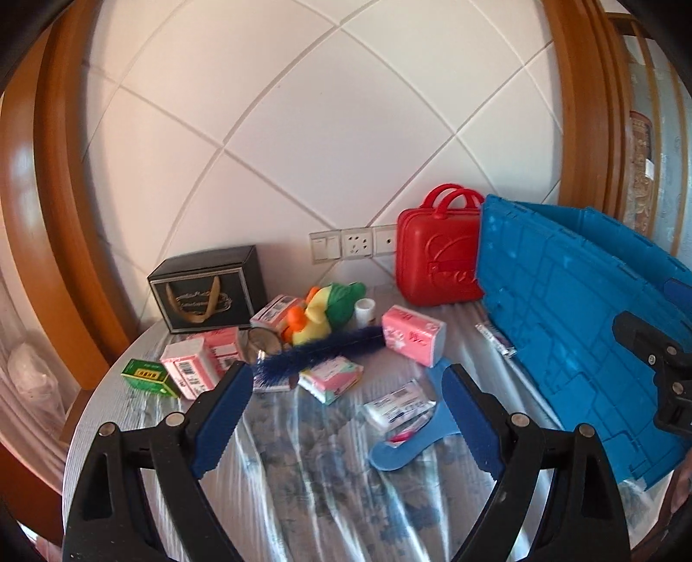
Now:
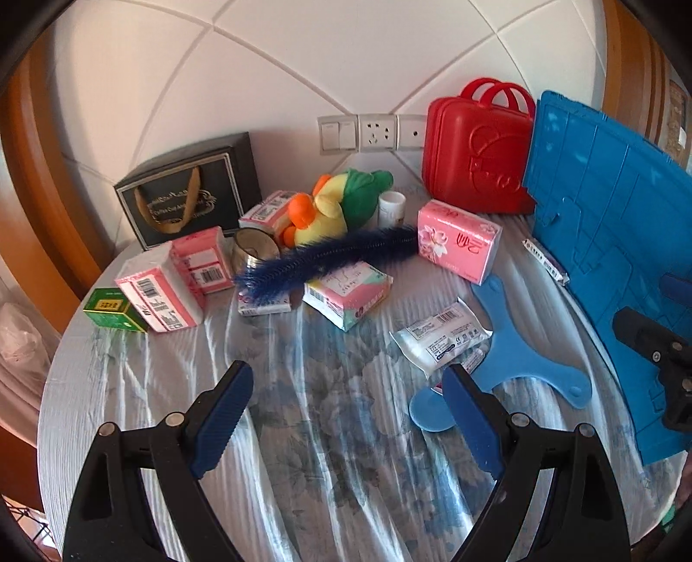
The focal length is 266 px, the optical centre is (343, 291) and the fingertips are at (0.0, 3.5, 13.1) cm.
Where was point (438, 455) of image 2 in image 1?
[389, 487]
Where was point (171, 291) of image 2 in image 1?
[204, 371]
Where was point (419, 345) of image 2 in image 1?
[377, 413]
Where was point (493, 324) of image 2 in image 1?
[438, 396]
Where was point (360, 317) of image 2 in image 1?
[338, 395]
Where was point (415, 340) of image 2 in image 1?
[375, 410]
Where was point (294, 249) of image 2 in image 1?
[292, 346]
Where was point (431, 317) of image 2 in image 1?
[389, 394]
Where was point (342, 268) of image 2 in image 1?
[325, 361]
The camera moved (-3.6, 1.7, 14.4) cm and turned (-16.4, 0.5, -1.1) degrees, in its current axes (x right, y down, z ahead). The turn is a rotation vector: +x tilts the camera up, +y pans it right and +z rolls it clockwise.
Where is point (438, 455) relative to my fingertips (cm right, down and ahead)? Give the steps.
Match in image 1: (389, 487)
Lens distortion: too large to triangulate
Estimated depth ~ 21.2 cm
Right of the camera ~ 9.3 cm
Down from the camera ~ 16.0 cm
From the fingertips = (right, down, depth) - fingertips = (9.3, 16.0, 21.2) - (0.0, 3.5, 13.1) = (9.3, 12.5, 8.1) cm
Between the fingers? no
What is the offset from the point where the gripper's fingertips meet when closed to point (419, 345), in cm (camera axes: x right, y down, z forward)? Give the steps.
Match in image 1: (377, 413)
Lens distortion: small
Corrected for the turn = (377, 413) rotated by (16.4, -0.5, 1.1) degrees = (370, 330)
Disparity in x = 370 - 419 = -49 px
Pixels from centre = 370 - 343 = 27 px
Depth = (focal length * move right - pixels from centre * move ahead) / disparity = (266 * (-3.6) - 27 * 14.4) / (-49) = (-957.6 - 388.8) / (-49) = -1346.4 / (-49) = 27.5 cm
Right of the camera ~ 8.2 cm
Down from the camera ~ 5.8 cm
From the fingertips = (right, down, depth) - fingertips = (8.2, 5.8, 27.5) - (0.0, 3.5, 13.1) = (8.2, 2.3, 14.4) cm
Between the fingers? no
